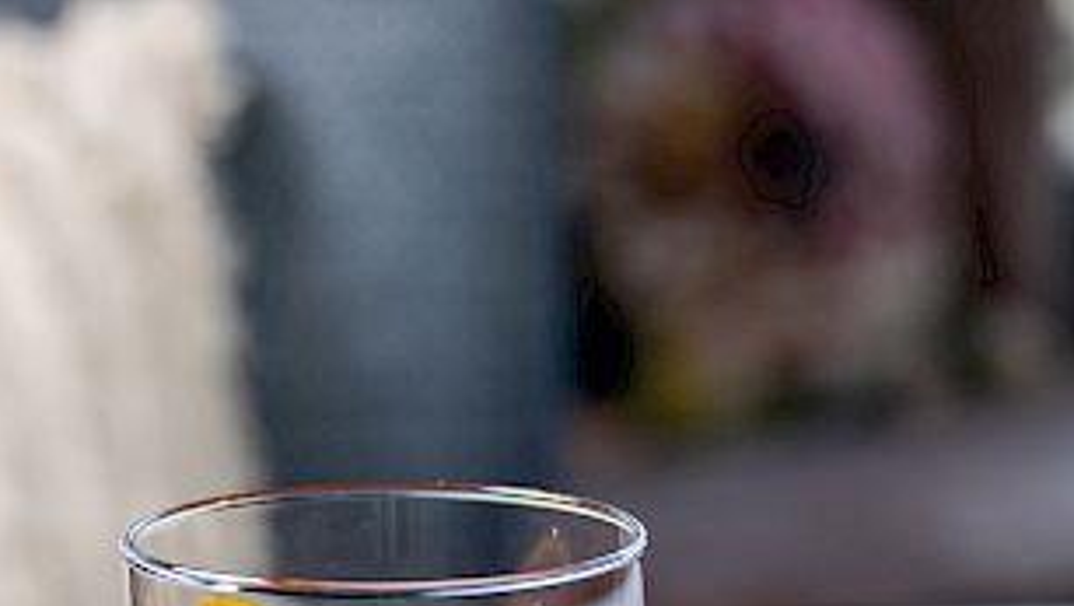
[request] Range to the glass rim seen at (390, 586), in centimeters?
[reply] I'd estimate 64.0 cm.
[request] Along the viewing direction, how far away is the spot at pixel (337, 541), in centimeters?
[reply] 73.8 cm or so.
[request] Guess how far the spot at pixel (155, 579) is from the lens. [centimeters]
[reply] That's 67.6 cm.
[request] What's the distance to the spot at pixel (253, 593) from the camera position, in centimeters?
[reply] I'd say 65.7 cm.
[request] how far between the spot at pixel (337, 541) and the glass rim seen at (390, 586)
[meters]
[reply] Best guess: 0.099 m.
